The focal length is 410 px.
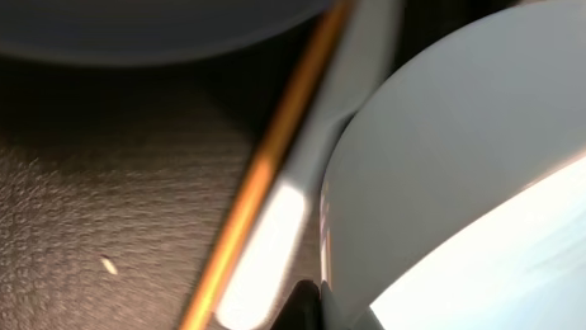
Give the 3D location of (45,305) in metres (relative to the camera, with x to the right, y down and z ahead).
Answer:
(-0.084, 0.048, 0.148)

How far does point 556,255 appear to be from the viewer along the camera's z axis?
0.416ft

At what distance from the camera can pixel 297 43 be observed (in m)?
0.160

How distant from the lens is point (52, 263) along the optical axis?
0.480ft

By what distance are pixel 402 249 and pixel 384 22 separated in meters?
0.129

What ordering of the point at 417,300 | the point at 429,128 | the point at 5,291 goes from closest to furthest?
the point at 429,128, the point at 417,300, the point at 5,291

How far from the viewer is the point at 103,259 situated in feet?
0.498

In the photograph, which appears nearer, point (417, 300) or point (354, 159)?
point (354, 159)

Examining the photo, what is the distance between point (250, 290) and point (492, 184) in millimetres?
127

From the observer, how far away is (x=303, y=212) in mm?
169

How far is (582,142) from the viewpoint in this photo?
0.053 m

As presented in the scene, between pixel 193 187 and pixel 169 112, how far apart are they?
0.095 ft

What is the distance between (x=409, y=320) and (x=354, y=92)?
0.301 feet

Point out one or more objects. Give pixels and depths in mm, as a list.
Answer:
- wooden chopstick (255, 180): 162 mm

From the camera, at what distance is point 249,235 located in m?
0.164

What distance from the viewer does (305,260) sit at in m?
0.177

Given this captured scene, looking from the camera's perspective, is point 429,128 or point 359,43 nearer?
point 429,128

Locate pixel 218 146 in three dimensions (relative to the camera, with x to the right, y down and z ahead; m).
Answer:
(-0.028, -0.007, 0.158)
